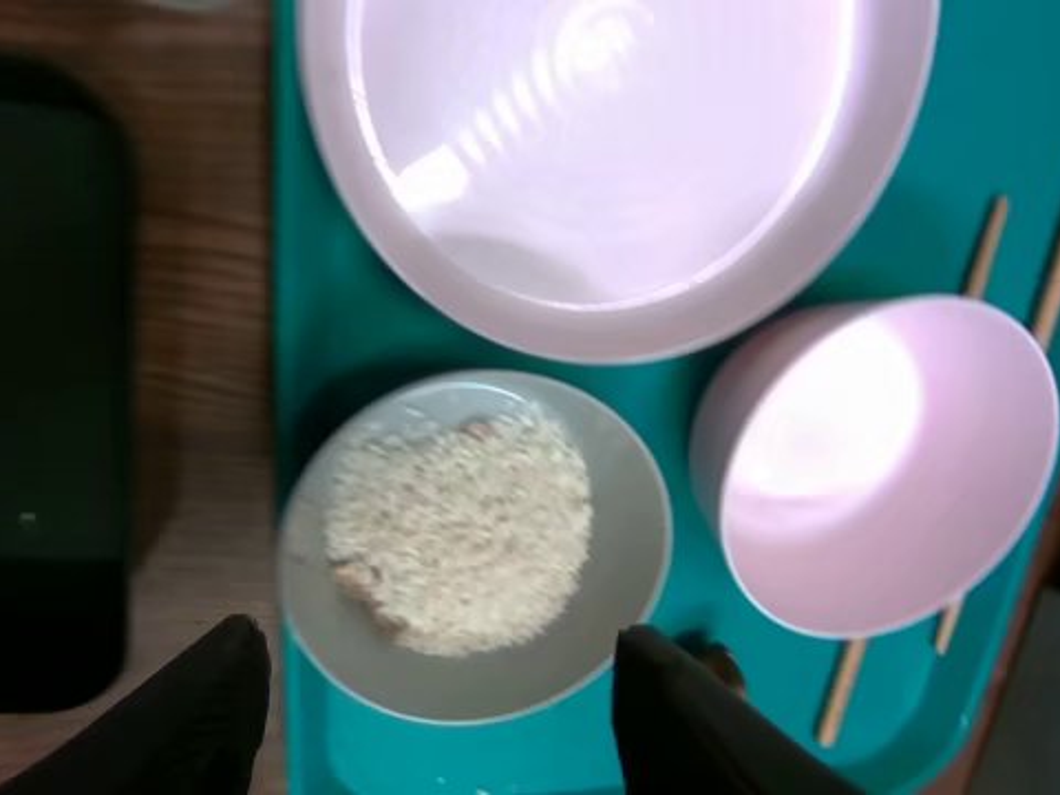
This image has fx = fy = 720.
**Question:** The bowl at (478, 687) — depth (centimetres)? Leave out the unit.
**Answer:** 24.3

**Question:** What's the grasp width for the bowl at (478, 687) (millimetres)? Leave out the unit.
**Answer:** 119

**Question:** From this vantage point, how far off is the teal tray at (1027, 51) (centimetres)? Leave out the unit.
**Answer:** 24.1

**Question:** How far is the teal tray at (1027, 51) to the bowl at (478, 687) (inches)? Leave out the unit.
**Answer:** 11.3

